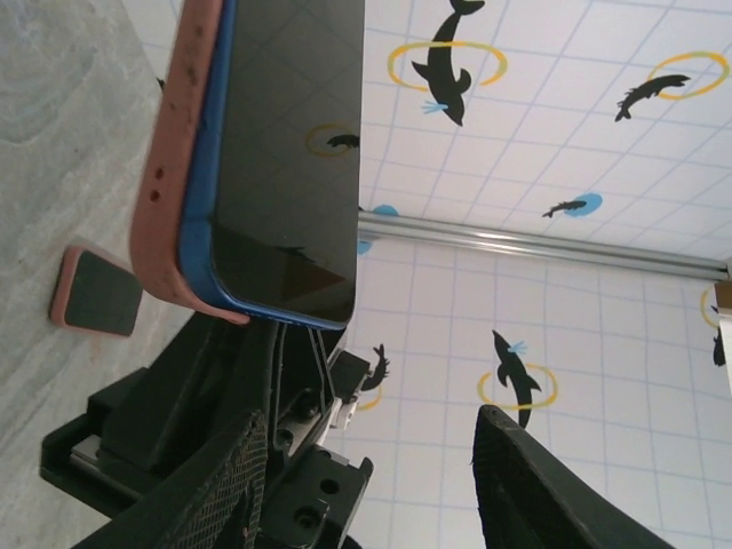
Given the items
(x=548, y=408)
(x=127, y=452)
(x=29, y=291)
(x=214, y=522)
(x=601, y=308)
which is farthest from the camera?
(x=601, y=308)

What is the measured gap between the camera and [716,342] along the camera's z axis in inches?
31.39

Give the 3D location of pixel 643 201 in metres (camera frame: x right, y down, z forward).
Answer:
(0.429, -0.115, 0.684)

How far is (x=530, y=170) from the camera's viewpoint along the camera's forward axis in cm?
64.6

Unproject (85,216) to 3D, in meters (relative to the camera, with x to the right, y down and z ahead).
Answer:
(-0.264, -0.057, 0.419)

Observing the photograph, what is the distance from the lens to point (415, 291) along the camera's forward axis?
786 mm

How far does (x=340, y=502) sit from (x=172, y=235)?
0.385ft

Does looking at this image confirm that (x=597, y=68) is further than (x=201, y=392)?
Yes

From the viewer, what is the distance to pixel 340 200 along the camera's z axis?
5.27 inches

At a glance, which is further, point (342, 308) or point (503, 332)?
point (503, 332)

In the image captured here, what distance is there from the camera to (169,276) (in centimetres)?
8.7

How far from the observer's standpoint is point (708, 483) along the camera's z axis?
2.342 ft

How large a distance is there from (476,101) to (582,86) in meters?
0.12

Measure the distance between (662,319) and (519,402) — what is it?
0.32 metres

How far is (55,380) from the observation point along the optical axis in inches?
16.03

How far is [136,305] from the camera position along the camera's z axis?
524 mm

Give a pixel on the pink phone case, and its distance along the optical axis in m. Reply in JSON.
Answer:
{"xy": [173, 172], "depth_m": 0.087}

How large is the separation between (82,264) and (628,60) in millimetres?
573
